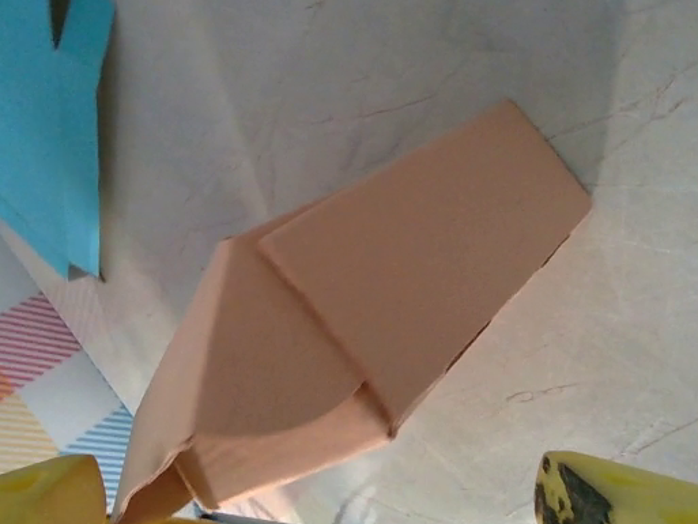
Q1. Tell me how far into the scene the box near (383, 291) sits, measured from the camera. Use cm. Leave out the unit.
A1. 10.8

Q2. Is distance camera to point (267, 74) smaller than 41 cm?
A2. Yes.

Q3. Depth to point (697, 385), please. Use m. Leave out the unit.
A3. 0.168

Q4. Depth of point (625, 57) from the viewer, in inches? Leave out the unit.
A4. 5.4

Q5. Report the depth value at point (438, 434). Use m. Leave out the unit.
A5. 0.258

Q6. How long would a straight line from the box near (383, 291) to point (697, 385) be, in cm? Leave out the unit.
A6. 12.0

